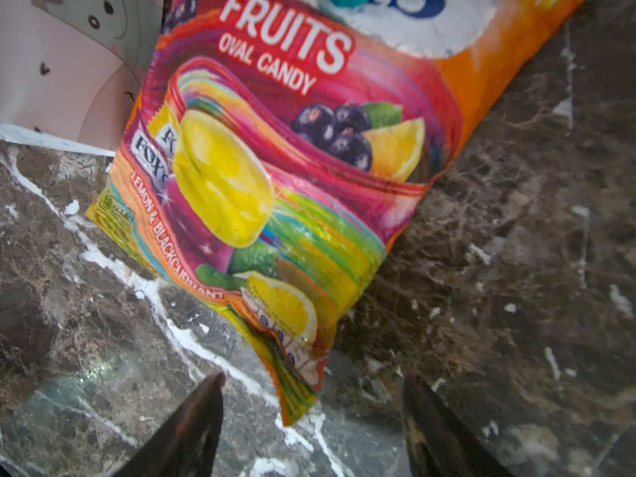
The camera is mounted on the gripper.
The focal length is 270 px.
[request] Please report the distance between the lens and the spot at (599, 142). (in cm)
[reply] Roughly 8.7 cm.
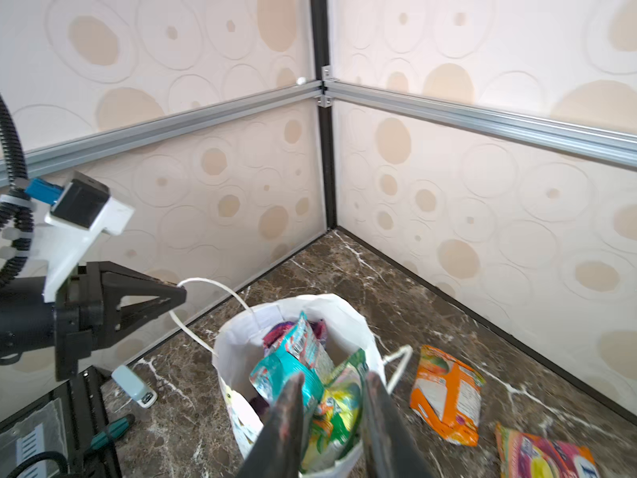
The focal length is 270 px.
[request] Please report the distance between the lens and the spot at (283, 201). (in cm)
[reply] Roughly 81.0 cm.
